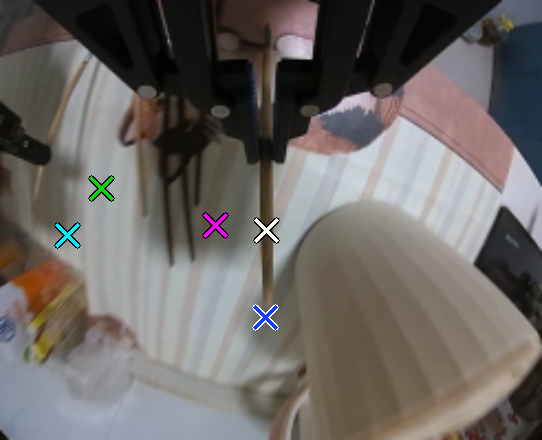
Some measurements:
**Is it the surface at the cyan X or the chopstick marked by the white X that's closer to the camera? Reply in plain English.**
The chopstick marked by the white X is closer.

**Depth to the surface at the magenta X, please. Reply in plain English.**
25 cm from the camera.

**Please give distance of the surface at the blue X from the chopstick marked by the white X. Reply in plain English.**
The distance is about 19 cm.

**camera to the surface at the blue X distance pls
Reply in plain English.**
Around 28 cm.

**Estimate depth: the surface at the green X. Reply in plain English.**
About 24 cm.

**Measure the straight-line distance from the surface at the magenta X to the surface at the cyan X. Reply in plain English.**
About 25 cm apart.

